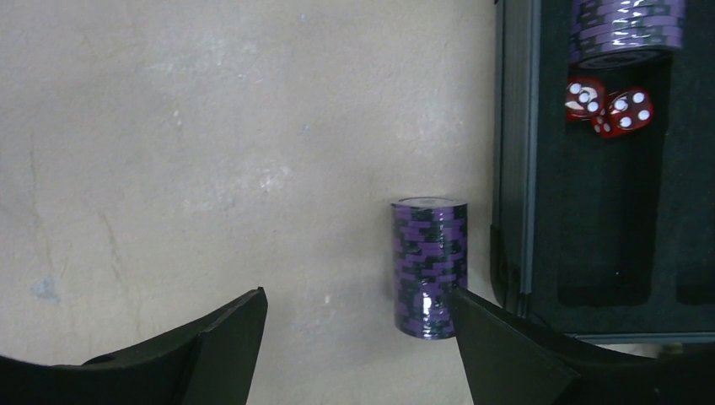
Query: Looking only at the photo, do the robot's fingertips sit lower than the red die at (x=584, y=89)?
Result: Yes.
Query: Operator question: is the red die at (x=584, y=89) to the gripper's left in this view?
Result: no
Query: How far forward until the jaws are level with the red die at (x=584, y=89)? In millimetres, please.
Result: I'd say 61 millimetres.
